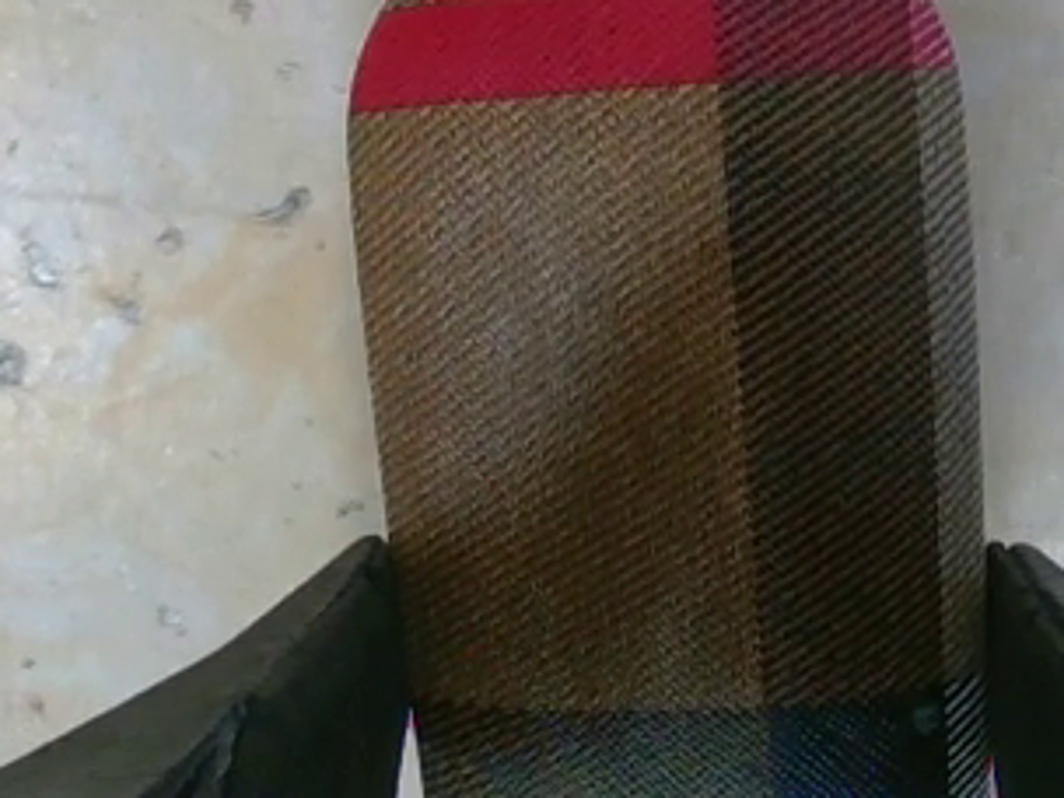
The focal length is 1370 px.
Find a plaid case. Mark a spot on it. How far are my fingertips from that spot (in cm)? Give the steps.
Where the fingertips would meet: at (698, 571), depth ≈ 14.9 cm
Plaid case: at (659, 173), depth ≈ 12.6 cm
Ahead = object depth − fingertip depth = 12.6 − 14.9 = -2.3 cm
Right of the fingertips ≈ -0.4 cm
Down from the fingertips ≈ -3.9 cm
Total distance = √(ahead² + right² + down²) = √((-2.3)² + (-0.4)² + (-3.9)²) = 4.5 cm
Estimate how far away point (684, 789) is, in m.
0.133
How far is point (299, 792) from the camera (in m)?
0.081
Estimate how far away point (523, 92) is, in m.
0.127
